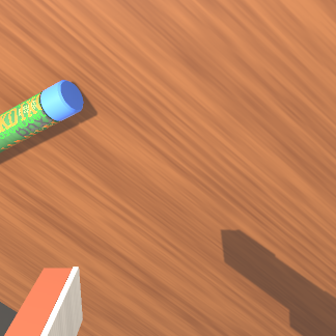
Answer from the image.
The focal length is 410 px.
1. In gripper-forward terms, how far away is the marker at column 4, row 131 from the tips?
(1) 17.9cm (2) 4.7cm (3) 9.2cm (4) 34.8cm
3
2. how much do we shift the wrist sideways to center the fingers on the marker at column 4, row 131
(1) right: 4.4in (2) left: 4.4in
2
